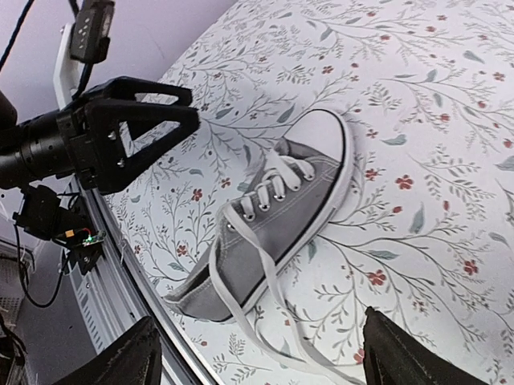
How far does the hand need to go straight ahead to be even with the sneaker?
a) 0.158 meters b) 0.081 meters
a
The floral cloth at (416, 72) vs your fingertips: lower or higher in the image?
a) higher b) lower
a
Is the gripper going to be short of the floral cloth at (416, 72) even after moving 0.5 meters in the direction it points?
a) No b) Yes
a
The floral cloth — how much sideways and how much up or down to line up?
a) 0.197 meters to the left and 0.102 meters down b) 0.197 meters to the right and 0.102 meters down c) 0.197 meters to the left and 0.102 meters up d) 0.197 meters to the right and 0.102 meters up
d
